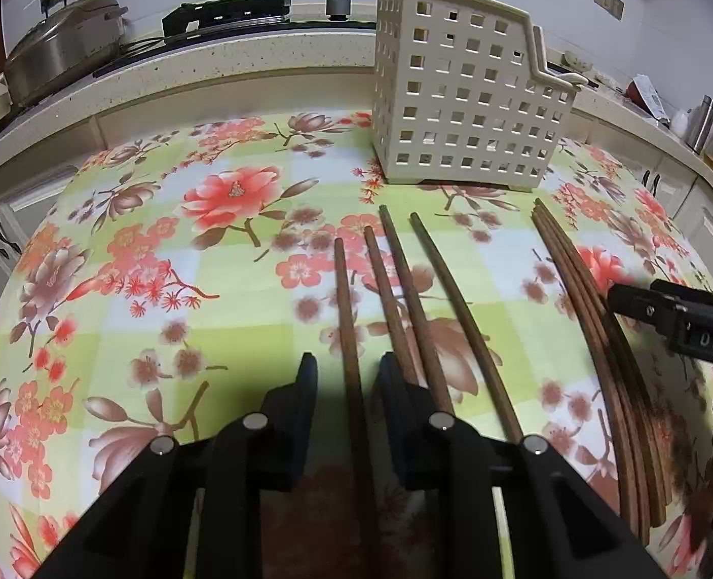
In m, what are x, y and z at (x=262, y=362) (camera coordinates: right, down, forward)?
(-0.042, 0.033, 0.133)

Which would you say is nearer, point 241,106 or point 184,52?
point 184,52

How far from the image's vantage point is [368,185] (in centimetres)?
22.2

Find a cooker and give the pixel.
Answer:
(67, 44)

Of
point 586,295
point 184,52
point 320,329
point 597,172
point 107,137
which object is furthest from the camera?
point 597,172

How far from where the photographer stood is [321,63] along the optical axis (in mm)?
257

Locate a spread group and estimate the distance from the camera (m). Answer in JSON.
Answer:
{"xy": [404, 298], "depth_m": 0.160}

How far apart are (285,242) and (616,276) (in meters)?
0.250

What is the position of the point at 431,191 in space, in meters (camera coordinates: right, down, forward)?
(0.057, -0.074, 0.223)

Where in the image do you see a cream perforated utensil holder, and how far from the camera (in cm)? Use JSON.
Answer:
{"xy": [462, 90], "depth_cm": 16.4}

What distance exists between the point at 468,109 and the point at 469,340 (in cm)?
15.0

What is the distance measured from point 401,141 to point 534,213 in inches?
4.68

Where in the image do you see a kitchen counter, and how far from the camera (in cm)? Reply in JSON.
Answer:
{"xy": [249, 54], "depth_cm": 23.4}

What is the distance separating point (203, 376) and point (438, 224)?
166 millimetres

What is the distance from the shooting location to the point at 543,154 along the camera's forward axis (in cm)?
21.1

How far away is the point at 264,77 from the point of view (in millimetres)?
267

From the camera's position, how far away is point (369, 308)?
15.5 centimetres

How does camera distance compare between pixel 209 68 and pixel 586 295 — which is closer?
pixel 586 295

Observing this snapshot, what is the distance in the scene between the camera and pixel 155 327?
0.138m

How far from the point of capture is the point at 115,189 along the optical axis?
0.719 feet

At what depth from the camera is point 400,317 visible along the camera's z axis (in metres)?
0.152
